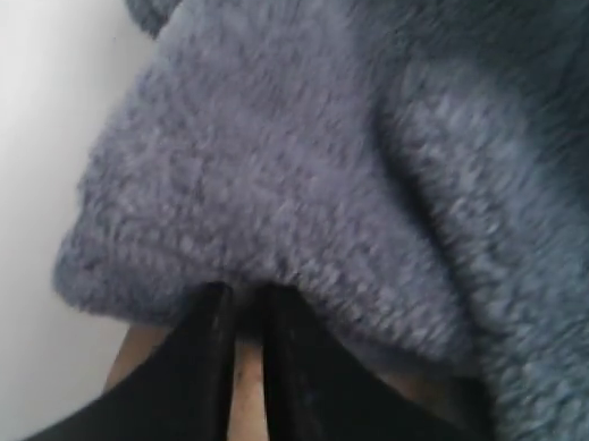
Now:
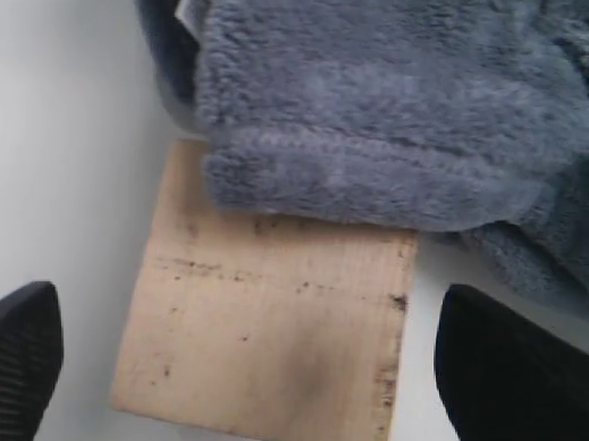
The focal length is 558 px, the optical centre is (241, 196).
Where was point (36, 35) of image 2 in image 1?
[74, 63]
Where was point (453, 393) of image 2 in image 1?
on the gripper
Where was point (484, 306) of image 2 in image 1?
on the gripper
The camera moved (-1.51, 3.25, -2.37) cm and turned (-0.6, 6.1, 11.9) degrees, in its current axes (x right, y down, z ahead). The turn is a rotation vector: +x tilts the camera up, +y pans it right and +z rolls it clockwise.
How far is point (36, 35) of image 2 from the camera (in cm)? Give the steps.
Match in image 1: (74, 63)
Lens distortion: small
Corrected for the turn = (74, 63) rotated by (0.6, -6.1, -11.9) degrees = (-19, 96)
Disparity in y = 96 - 35 = 61 px
Pixels from centre = 96 - 196 = -100 px
Depth = (focal length × move down - pixels from centre × move ahead) / disparity = (558 × 3.25 - (-100) × (-2.37)) / 61 = (1813.5 - 237) / 61 = 1576.5 / 61 = 25.8 cm
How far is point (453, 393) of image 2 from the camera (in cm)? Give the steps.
Match in image 1: it moves with the camera, so can't triangulate
Depth by eye ≈ 10.1 cm
